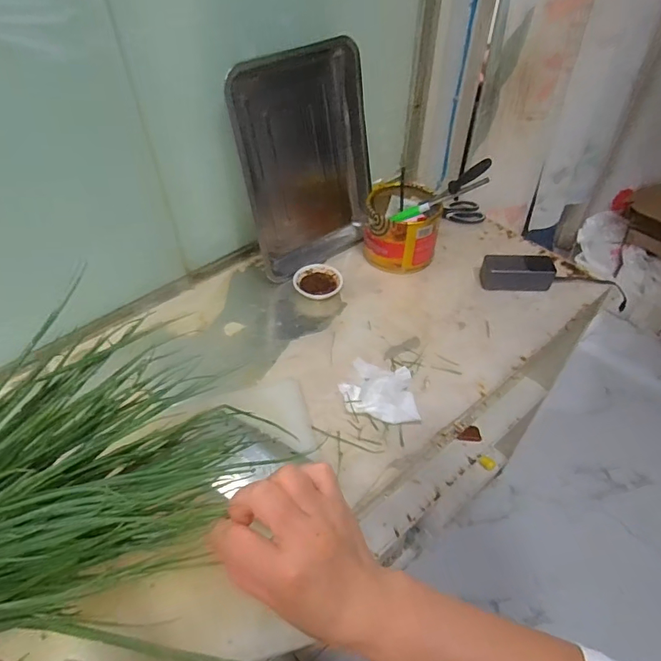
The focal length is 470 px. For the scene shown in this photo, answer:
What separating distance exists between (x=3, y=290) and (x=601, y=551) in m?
1.512

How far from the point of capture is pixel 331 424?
2.252 ft

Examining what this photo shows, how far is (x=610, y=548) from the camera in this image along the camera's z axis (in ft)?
4.230

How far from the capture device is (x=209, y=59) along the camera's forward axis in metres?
0.706

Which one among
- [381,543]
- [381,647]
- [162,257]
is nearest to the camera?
[381,647]

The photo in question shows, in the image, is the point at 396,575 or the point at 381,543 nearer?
the point at 396,575

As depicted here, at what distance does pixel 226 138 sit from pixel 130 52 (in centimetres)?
18.9

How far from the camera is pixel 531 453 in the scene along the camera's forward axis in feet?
4.482

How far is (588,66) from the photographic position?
135.5 cm

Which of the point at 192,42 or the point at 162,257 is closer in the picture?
the point at 192,42

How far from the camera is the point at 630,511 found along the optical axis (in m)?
1.331

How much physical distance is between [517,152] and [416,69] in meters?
0.458

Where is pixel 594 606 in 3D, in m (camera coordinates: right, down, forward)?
(0.689, 0.721, 1.213)

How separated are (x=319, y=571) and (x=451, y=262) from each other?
76.2cm

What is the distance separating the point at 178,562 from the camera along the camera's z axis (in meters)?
0.332

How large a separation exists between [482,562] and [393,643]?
1.092 metres

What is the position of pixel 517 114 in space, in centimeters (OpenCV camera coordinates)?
(47.6, -55.0, 123.5)

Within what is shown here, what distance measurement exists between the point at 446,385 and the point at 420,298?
0.631ft

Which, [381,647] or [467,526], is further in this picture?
[467,526]

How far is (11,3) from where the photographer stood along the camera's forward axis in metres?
0.522

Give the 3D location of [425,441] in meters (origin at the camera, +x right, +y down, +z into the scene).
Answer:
(0.137, 0.162, 0.677)

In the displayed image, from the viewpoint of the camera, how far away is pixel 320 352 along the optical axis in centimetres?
77.5

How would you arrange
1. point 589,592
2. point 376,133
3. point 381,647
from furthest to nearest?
point 589,592 → point 376,133 → point 381,647
